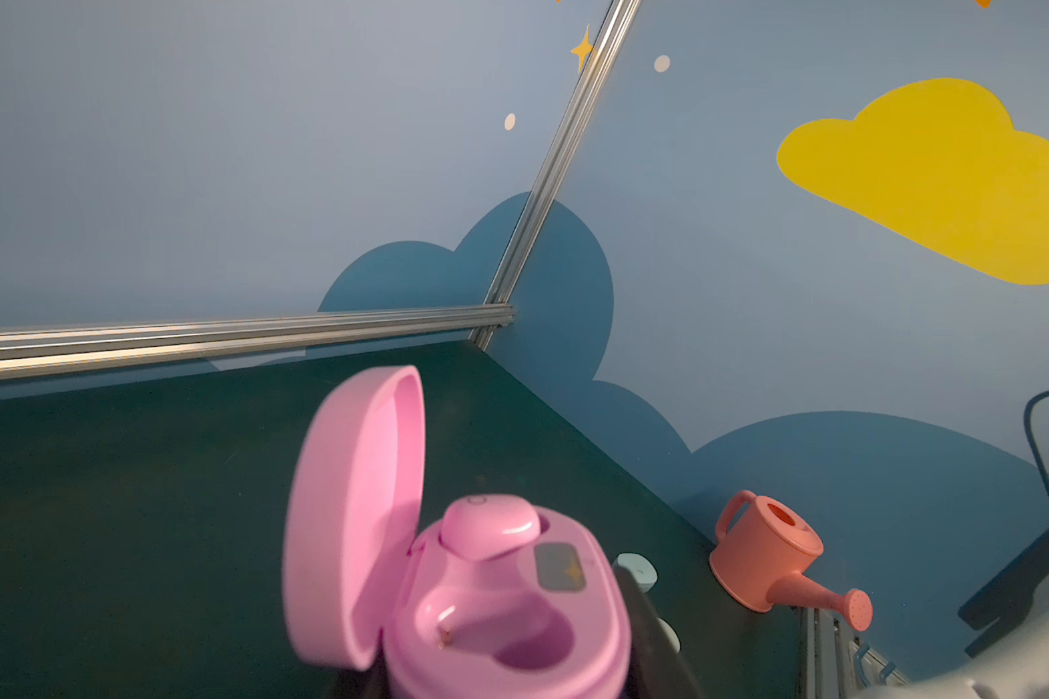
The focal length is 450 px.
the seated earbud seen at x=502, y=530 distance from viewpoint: 9 centimetres
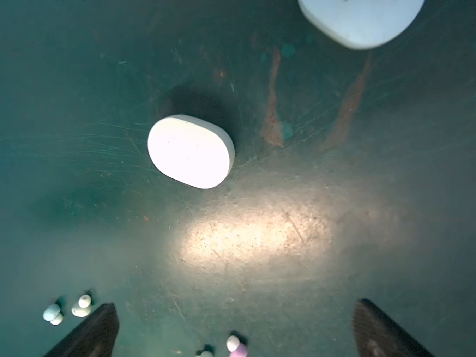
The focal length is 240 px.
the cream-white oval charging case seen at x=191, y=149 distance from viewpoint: 16 centimetres
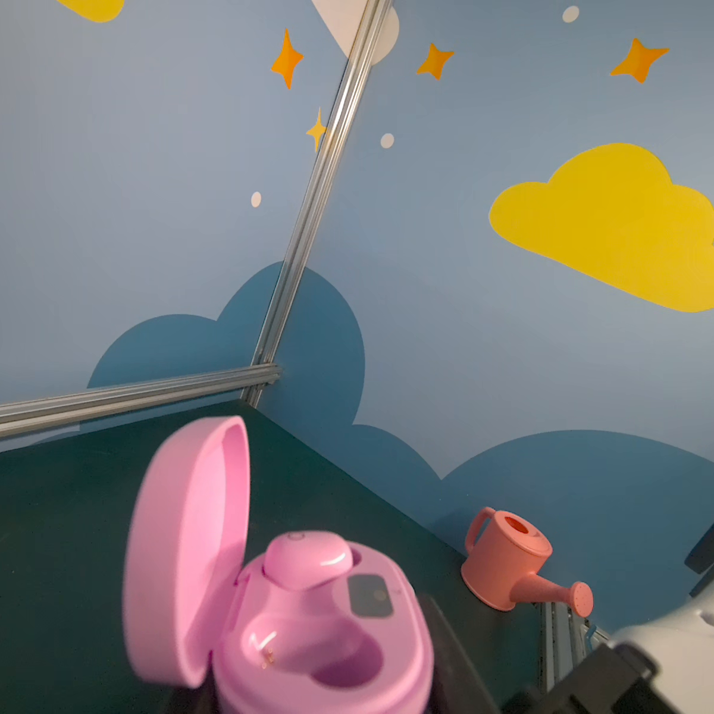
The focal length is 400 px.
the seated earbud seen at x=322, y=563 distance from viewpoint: 9 centimetres
